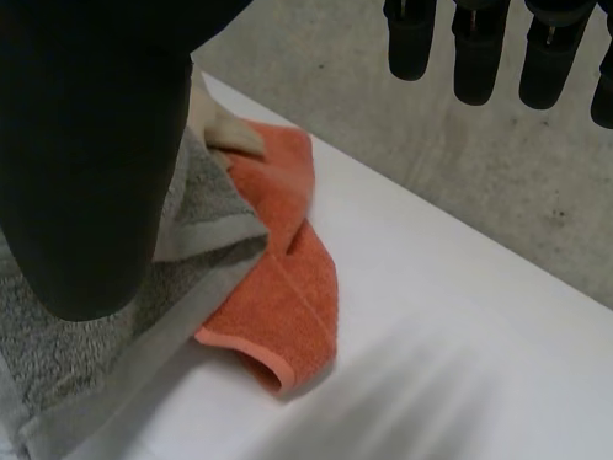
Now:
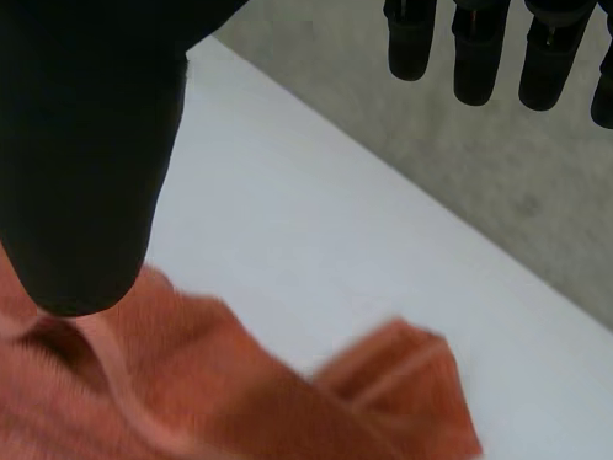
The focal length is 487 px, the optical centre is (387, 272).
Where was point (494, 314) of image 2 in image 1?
[544, 325]
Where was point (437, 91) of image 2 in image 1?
[455, 115]
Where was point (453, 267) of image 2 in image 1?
[495, 283]
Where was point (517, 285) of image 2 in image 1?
[558, 297]
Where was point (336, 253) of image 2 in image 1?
[384, 275]
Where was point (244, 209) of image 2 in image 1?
hidden
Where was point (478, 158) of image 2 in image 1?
[502, 175]
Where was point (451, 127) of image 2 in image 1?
[472, 148]
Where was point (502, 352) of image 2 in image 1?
[562, 361]
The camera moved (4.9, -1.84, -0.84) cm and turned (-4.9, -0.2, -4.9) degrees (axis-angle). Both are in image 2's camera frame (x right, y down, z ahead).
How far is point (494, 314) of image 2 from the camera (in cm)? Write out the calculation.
Same point in image 1: (544, 325)
Lens distortion: small
Corrected for the turn = (544, 325) rotated by (4.9, 0.2, 4.9) degrees = (542, 296)
Shift in x = 542 - 494 = 48 px
Pixels from centre = 542 - 387 = 155 px
Depth = (focal length * move right - pixels from centre * move ahead) / shift = (487 * 4.9 - 155 * (-0.84)) / 48 = (2386.3 - (-130.2)) / 48 = 2516.5 / 48 = 52.4 cm
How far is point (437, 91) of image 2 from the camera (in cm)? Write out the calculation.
Same point in image 1: (455, 115)
Lens distortion: small
Corrected for the turn = (455, 115) rotated by (4.9, 0.2, 4.9) degrees = (474, 74)
Shift in x = 474 - 437 = 37 px
Pixels from centre = 474 - 387 = 87 px
Depth = (focal length * move right - pixels from centre * move ahead) / shift = (487 * 4.9 - 87 * (-0.84)) / 37 = (2386.3 - (-73.08)) / 37 = 2459.38 / 37 = 66.5 cm
